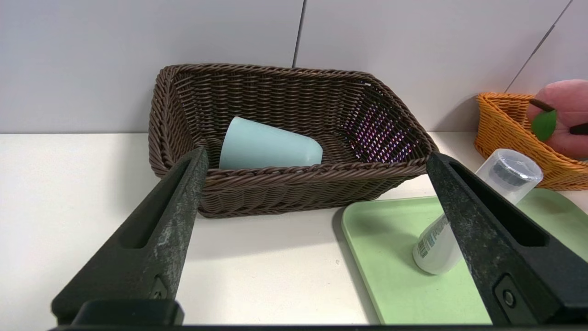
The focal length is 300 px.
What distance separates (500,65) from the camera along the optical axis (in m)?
0.481

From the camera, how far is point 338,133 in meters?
0.467

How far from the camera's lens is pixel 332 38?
385 mm

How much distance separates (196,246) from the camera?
0.301 m

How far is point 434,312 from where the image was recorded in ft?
0.944

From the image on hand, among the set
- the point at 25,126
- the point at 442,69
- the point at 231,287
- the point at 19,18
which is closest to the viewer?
the point at 231,287

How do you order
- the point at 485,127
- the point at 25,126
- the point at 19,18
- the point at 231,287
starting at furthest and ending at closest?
the point at 485,127
the point at 25,126
the point at 19,18
the point at 231,287

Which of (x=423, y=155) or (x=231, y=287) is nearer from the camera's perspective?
(x=231, y=287)

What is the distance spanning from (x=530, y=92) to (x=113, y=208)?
2.294 ft

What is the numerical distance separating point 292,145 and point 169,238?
243mm

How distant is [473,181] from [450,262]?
0.789 ft

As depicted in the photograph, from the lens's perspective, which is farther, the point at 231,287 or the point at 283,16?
the point at 283,16

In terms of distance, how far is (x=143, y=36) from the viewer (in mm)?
333

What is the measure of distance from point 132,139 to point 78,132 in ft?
0.231

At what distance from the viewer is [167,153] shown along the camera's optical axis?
0.823 ft

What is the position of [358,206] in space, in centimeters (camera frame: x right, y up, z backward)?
(8.0, -4.8, -36.3)

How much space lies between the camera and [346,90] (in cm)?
43.2

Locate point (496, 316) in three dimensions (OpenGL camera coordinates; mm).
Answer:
(56, -41, -81)

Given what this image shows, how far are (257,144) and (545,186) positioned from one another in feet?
1.508

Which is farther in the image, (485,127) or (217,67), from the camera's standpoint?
(485,127)

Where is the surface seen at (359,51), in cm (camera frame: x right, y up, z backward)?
(9.0, 16.0, -40.7)

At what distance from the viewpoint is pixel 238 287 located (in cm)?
27.7

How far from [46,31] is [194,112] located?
0.551 ft
